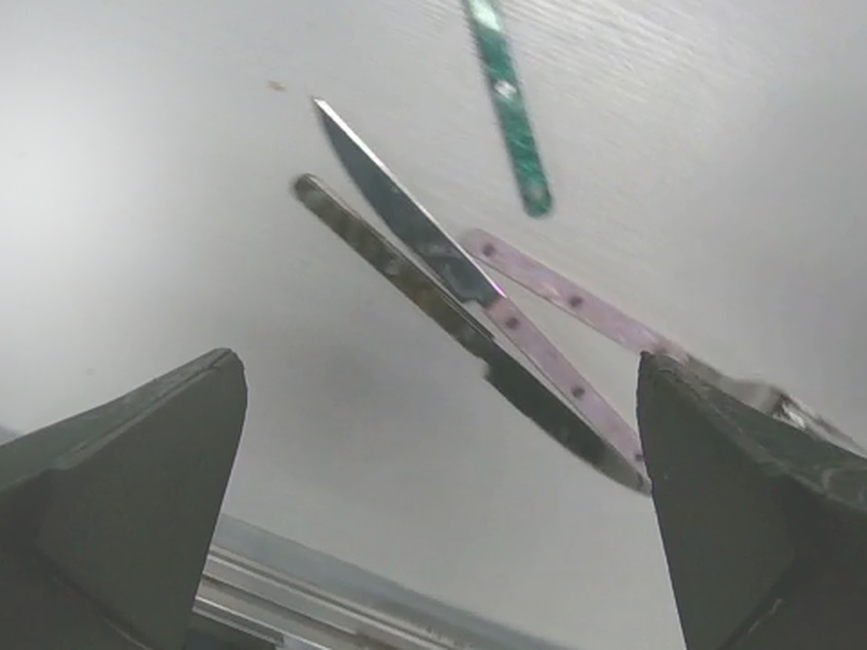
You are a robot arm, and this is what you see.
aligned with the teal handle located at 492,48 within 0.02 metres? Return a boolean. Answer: false
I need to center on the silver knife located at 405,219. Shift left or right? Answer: left
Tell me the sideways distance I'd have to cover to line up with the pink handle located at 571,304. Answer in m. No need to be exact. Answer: 0.05 metres right
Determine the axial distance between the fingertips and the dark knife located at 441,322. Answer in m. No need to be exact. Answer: ~0.11 metres
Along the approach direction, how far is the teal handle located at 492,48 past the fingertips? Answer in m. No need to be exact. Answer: ~0.19 metres
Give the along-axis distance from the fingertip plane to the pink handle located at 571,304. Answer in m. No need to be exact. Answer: ~0.12 metres
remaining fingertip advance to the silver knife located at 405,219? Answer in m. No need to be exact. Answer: ~0.15 metres
